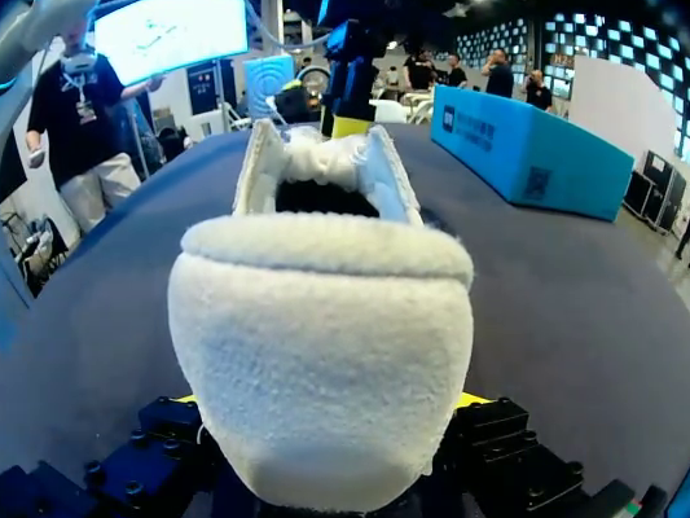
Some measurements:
the spot at pixel (x=474, y=359) or the spot at pixel (x=404, y=161) farther away: the spot at pixel (x=404, y=161)
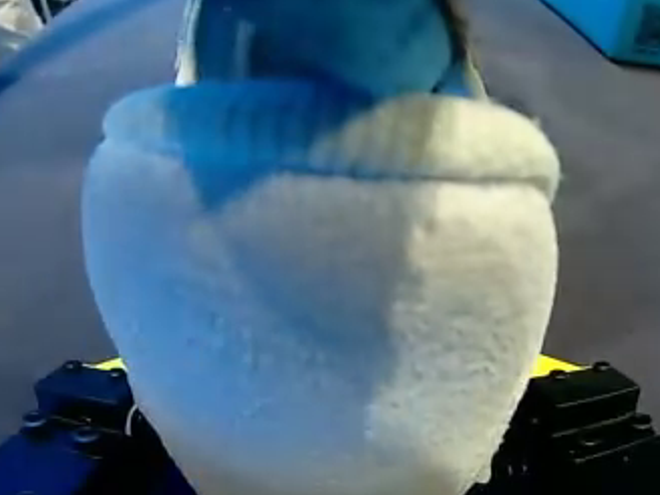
the spot at pixel (x=186, y=375) or the spot at pixel (x=596, y=294) farther away: the spot at pixel (x=596, y=294)
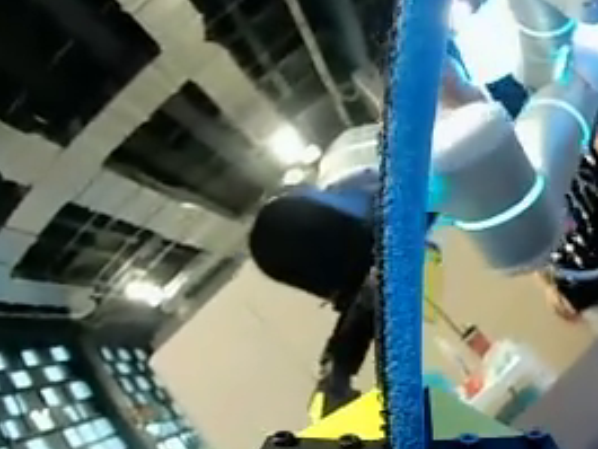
the spot at pixel (x=497, y=305) or the spot at pixel (x=276, y=64) farther away: the spot at pixel (x=276, y=64)
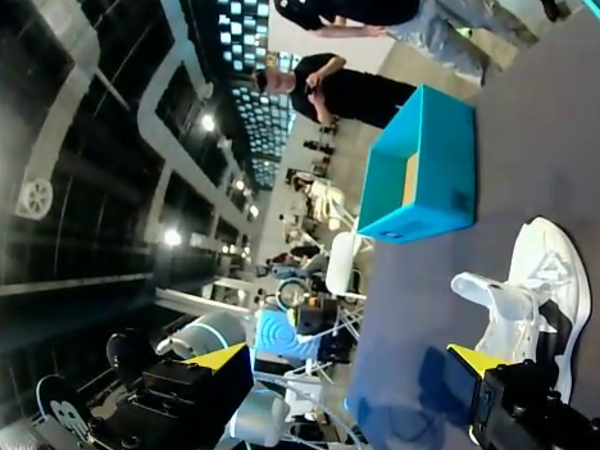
the spot at pixel (x=153, y=241) or the spot at pixel (x=255, y=139) farther away: the spot at pixel (x=255, y=139)
